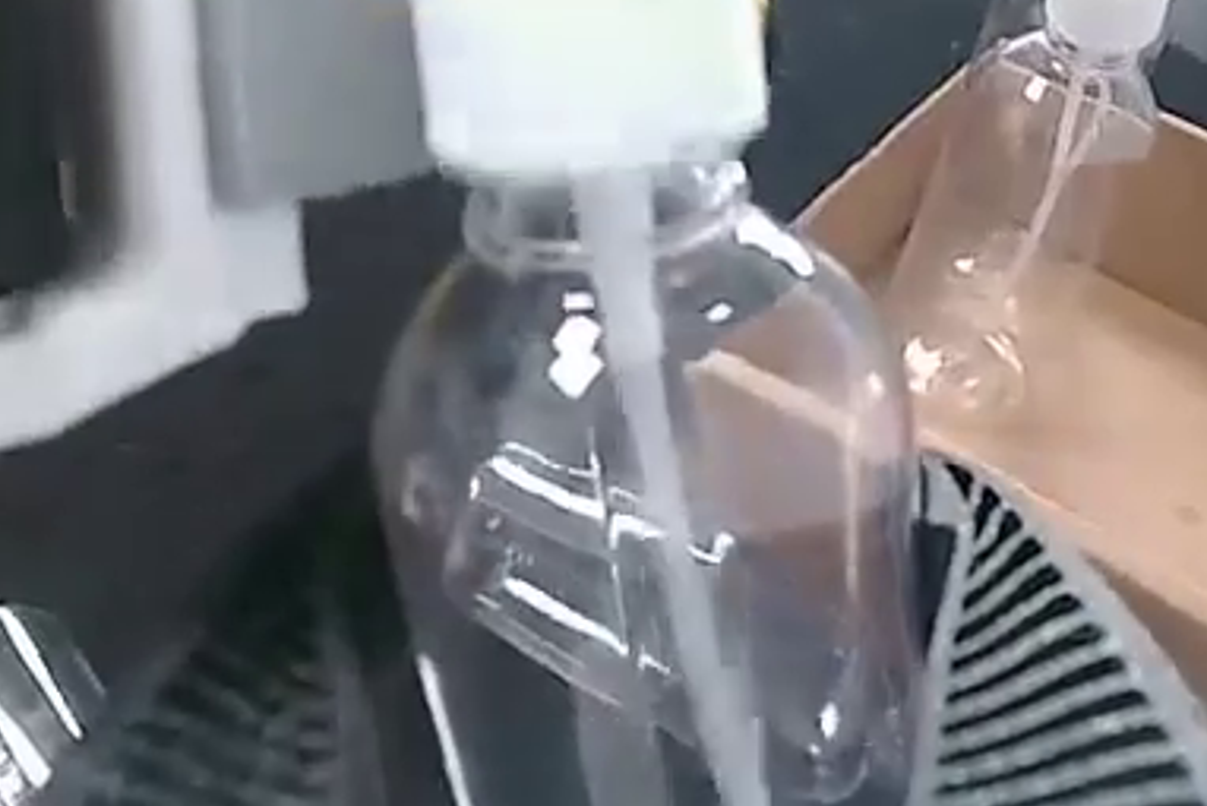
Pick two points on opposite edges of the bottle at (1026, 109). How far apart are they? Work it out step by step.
True span ≈ 4.5 cm
Endpoints: (958, 89), (1149, 147)
Span in pixels = √((1149 - 958)² + (147 - 89)²) = 200 px
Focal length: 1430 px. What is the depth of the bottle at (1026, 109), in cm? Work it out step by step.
Distance = focal length × true span / span in pixels = 1430 × 4.5 / 200 = 32.2 cm
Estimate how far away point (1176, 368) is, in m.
0.358
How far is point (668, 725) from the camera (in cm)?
10.3
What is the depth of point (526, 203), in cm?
9.1
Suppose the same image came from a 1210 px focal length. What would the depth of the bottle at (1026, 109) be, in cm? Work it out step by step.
Distance = focal length × true span / span in pixels = 1210 × 4.5 / 200 = 27.2 cm
